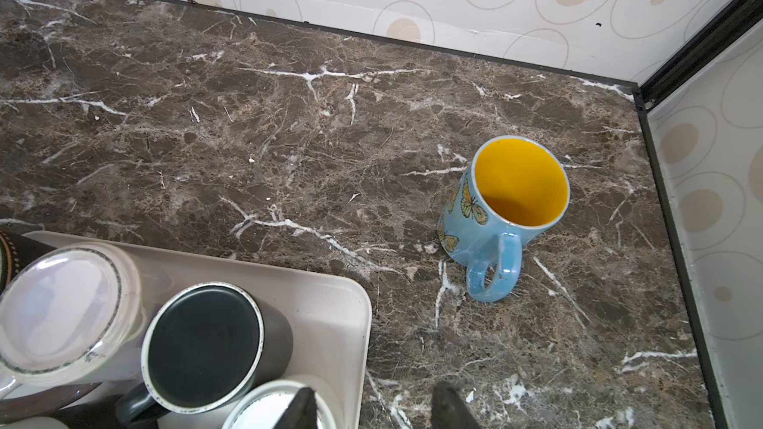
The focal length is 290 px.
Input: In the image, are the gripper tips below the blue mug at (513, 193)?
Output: yes
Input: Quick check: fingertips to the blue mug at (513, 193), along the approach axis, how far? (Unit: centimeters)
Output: 22
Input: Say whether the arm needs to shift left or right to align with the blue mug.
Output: right
